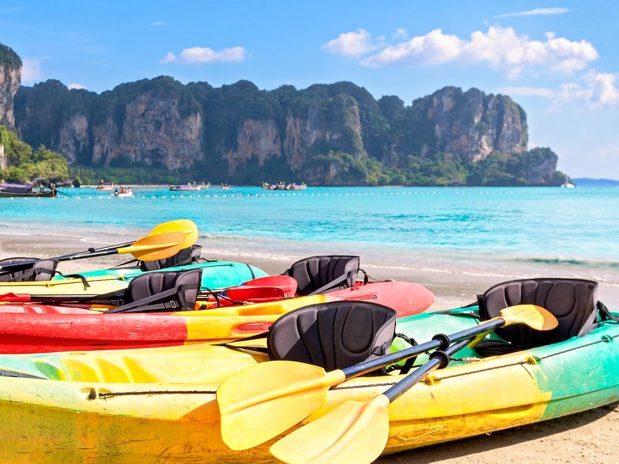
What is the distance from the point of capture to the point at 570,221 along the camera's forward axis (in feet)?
102

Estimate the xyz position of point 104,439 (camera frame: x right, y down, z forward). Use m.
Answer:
(-0.82, 0.83, 2.63)

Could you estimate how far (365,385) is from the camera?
3328 millimetres

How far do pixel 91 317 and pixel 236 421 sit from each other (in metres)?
2.08

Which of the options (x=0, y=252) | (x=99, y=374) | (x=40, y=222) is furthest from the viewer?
(x=40, y=222)

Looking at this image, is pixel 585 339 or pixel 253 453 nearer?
pixel 253 453

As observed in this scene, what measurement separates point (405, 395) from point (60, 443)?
1.68 m

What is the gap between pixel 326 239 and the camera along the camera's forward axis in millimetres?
20448

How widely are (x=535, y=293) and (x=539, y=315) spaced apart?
0.38m

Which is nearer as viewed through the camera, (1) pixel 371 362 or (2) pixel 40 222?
(1) pixel 371 362

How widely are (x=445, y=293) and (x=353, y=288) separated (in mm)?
3428

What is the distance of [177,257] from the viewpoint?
7.31 metres

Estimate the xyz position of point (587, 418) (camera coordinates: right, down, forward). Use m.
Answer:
(1.72, 1.19, 4.61)

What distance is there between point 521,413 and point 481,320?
115 cm

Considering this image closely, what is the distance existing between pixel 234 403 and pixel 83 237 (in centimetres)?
1781

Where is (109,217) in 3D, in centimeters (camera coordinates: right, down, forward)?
(-998, -73, 3309)

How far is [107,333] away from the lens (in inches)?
170

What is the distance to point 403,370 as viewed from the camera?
3.71 meters

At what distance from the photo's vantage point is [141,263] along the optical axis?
7.31m

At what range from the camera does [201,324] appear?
15.0 feet

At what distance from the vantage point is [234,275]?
22.4 ft

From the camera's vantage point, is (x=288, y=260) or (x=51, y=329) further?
(x=288, y=260)

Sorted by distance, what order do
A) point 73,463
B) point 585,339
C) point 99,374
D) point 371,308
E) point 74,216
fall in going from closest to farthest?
1. point 73,463
2. point 99,374
3. point 371,308
4. point 585,339
5. point 74,216
